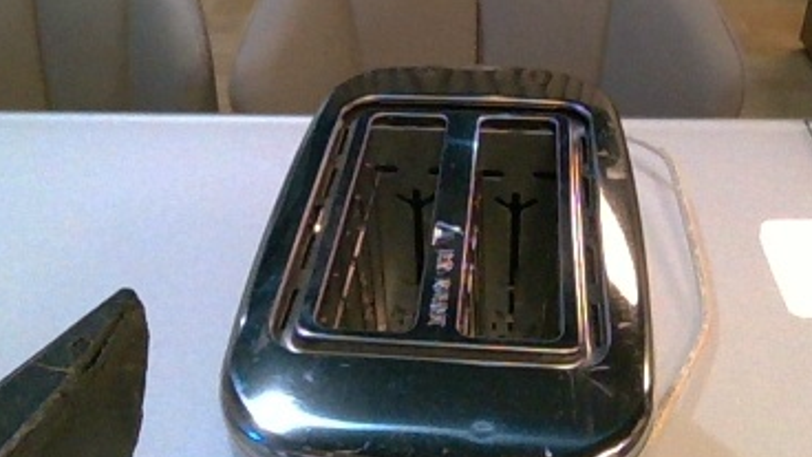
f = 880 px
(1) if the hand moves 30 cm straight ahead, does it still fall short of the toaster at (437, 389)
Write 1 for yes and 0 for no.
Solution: 0
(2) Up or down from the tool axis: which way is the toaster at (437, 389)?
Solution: down
